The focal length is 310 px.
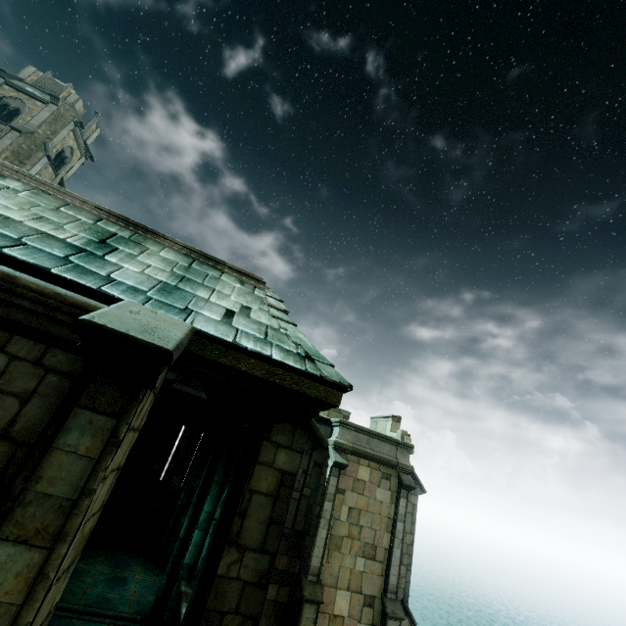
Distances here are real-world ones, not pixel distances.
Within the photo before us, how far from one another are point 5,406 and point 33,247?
1.66m

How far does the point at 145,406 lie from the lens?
2.92m

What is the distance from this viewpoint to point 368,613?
12.6 metres

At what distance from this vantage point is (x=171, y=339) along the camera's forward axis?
2671mm

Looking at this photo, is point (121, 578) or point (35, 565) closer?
point (35, 565)

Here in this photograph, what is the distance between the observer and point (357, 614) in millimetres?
12384

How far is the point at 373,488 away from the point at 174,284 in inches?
560

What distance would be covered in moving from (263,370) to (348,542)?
13.5 m

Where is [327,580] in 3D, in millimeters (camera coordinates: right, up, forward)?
(570, -10633, 12462)

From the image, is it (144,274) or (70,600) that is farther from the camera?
(70,600)

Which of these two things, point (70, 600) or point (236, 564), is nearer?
point (236, 564)

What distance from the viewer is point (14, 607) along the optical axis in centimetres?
201

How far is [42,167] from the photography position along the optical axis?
2694cm

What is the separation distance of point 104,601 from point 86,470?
742 centimetres

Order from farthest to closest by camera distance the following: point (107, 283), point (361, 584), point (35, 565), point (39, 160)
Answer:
1. point (39, 160)
2. point (361, 584)
3. point (107, 283)
4. point (35, 565)

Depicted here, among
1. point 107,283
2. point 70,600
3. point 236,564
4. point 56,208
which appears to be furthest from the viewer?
point 70,600

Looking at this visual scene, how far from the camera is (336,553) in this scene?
12961 millimetres

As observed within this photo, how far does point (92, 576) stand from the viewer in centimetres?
773

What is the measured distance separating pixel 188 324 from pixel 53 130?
1433 inches

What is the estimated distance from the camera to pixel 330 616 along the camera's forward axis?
39.4ft

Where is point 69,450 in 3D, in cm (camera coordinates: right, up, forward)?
(-184, -104, 237)

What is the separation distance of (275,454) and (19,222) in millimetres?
4487

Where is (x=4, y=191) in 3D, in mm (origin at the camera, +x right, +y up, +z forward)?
(-3776, 1482, 3833)
